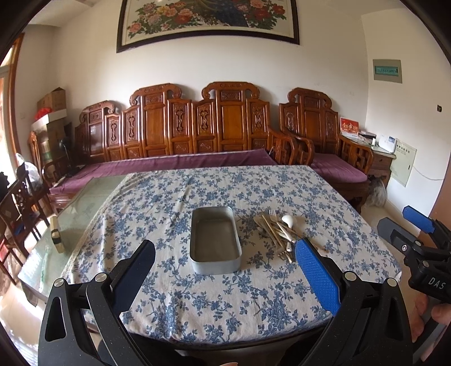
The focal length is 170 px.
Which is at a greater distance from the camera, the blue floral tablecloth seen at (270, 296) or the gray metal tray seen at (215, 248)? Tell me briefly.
The gray metal tray is the more distant one.

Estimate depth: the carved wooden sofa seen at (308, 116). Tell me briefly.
Roughly 145 centimeters from the viewpoint.

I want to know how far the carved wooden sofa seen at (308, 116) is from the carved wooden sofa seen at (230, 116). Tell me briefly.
About 78 centimeters, straight-line.

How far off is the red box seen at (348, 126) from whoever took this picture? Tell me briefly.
I'd estimate 146 centimeters.

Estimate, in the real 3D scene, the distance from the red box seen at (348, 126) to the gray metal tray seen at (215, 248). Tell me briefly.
Approximately 191 centimeters.

